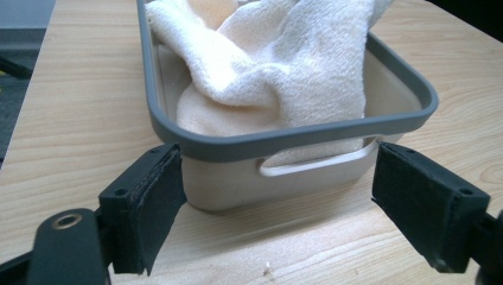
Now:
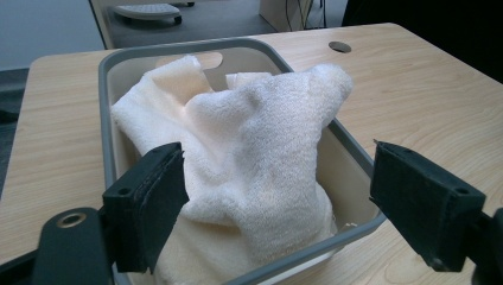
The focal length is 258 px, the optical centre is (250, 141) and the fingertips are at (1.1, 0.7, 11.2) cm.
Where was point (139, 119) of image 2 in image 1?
[173, 13]
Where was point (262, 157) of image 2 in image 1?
[309, 28]
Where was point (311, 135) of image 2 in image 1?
[364, 6]
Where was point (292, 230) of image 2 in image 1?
[334, 105]
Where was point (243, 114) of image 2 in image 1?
[284, 11]
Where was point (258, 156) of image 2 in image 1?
[304, 29]
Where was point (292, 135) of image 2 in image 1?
[344, 3]
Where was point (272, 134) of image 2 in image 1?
[321, 4]
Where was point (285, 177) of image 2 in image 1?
[334, 44]
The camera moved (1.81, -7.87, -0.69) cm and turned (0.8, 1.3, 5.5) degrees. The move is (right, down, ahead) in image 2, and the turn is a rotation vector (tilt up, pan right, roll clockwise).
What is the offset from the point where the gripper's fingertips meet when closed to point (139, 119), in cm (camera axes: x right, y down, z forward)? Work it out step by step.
Same point in image 1: (173, 13)
Lens distortion: small
Corrected for the turn = (173, 13) rotated by (-0.8, -1.3, -5.5) degrees = (155, 25)
Disparity in y = 25 - 119 = -94 px
Pixels from centre = 25 - 141 = -116 px
Depth = (focal length * move down - pixels from centre * move ahead) / disparity = (258 * (-7.87) - (-116) * (-0.69)) / (-94) = (-2030.46 - 80.04) / (-94) = -2110.5 / (-94) = 22.5 cm
Right of the camera = (x - centre x) * depth / focal length = (139 - 250) * 22.5 / 258 = -9.7 cm
Down from the camera = (y - centre y) * depth / focal length = (119 - 141) * 22.5 / 258 = -1.9 cm
Offset = (right, down, depth) - fingertips = (-9.7, -1.9, 22.5) - (1.1, 0.7, 11.2) = (-10.8, -2.6, 11.3) cm
Would the fingertips close on that exact spot? no
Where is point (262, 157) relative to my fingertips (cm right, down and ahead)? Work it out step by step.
Same point in image 1: (309, 28)
Lens distortion: small
Corrected for the turn = (309, 28) rotated by (-0.8, -1.3, -5.5) degrees = (292, 28)
Disparity in y = 28 - 157 = -129 px
Pixels from centre = 28 - 141 = -113 px
Depth = (focal length * move down - pixels from centre * move ahead) / disparity = (258 * (-7.87) - (-113) * (-0.69)) / (-129) = (-2030.46 - 77.97) / (-129) = -2108.43 / (-129) = 16.3 cm
Right of the camera = (x - centre x) * depth / focal length = (262 - 250) * 16.3 / 258 = 0.8 cm
Down from the camera = (y - centre y) * depth / focal length = (157 - 141) * 16.3 / 258 = 1.0 cm
Offset = (right, down, depth) - fingertips = (0.8, 1.0, 16.3) - (1.1, 0.7, 11.2) = (-0.3, 0.3, 5.1) cm
Would the fingertips close on that exact spot? no
